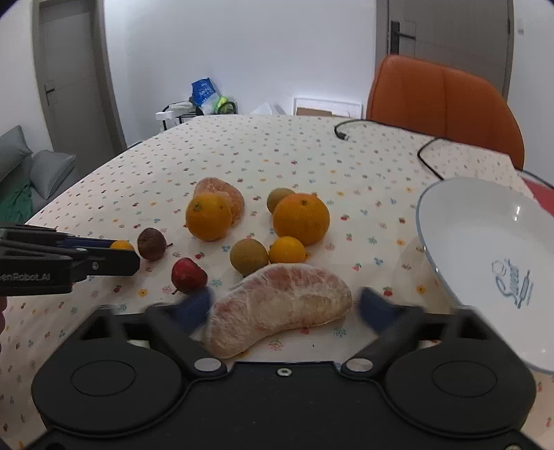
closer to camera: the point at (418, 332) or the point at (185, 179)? point at (418, 332)
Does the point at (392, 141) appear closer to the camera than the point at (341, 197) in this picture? No
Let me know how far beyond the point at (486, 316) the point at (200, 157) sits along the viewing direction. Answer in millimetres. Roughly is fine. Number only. 220
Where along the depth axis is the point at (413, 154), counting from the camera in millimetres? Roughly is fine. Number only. 342
